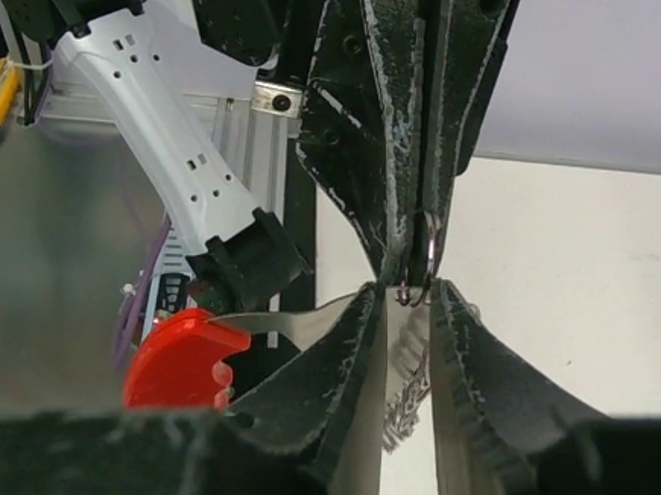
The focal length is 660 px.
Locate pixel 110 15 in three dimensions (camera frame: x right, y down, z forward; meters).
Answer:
(-0.159, -0.170, 0.493)

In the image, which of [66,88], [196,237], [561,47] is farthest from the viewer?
[66,88]

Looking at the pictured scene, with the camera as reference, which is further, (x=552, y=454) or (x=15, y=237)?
(x=15, y=237)

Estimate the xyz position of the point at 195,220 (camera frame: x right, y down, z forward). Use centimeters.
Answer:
(-10.7, -2.2, 54.9)

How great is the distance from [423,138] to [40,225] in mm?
633

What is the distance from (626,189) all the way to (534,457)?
902 mm

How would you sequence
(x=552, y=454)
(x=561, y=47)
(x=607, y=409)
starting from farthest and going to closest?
(x=561, y=47), (x=607, y=409), (x=552, y=454)

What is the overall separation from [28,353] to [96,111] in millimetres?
310

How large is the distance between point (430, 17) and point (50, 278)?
591 millimetres

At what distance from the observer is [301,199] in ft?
2.530

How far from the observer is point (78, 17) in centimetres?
48.0

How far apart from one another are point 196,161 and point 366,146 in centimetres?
38.3

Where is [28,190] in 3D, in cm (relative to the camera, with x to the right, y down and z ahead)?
(-31.5, -6.1, 73.1)

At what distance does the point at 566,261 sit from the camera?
2.495ft

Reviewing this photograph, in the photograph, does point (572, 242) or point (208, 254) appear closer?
point (208, 254)

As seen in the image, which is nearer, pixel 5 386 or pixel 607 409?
pixel 5 386

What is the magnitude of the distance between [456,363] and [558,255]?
0.719 meters

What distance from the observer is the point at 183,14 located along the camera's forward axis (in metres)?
0.352

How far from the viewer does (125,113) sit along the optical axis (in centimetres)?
51.9

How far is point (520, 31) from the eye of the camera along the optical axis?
2.429 ft

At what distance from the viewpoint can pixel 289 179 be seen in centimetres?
78.7

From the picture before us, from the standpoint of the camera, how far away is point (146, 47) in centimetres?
51.5

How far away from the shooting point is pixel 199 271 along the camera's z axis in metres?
0.575
